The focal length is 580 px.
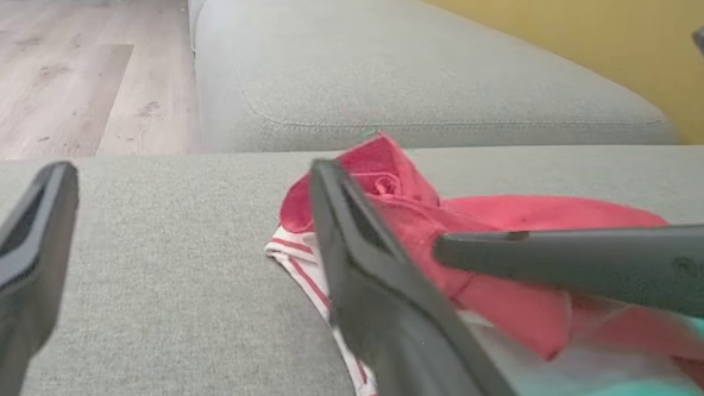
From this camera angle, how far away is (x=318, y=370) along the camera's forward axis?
263 mm

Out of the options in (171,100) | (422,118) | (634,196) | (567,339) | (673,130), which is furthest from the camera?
(171,100)

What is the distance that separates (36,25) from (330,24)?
6.916 ft

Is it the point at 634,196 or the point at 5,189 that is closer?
the point at 5,189

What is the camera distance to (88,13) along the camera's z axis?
2740 mm

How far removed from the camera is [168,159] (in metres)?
0.456

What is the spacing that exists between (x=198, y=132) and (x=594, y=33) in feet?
2.941

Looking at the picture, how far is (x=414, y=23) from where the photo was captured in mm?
1119

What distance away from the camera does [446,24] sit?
1125 mm

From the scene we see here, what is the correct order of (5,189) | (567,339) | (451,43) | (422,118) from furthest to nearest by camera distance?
1. (451,43)
2. (422,118)
3. (5,189)
4. (567,339)

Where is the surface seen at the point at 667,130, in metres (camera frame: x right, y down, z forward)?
(0.379, -0.088, 0.827)

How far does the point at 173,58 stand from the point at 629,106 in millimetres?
1669

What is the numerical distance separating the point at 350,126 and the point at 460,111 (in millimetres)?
137

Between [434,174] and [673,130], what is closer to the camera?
[434,174]

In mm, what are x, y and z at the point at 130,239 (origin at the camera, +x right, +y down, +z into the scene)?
(-130, 26, 332)

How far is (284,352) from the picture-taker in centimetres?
27.0

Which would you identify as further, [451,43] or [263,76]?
[451,43]

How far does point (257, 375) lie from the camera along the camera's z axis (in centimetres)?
25.5

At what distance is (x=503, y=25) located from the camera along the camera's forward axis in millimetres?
1270

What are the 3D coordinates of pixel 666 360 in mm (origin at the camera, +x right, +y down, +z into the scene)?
(124, 65, 282)

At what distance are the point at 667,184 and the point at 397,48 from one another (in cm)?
48.1

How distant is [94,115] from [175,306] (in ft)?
4.590

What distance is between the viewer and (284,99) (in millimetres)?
721
